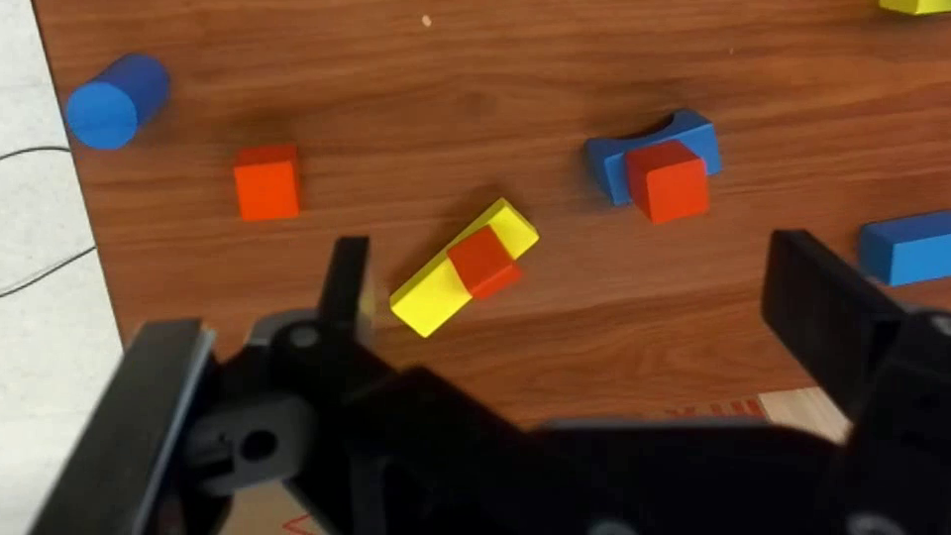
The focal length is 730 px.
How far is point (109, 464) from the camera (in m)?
0.09
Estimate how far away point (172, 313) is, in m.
0.42
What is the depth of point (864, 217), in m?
0.46
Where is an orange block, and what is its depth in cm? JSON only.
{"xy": [667, 174], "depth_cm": 35.8}
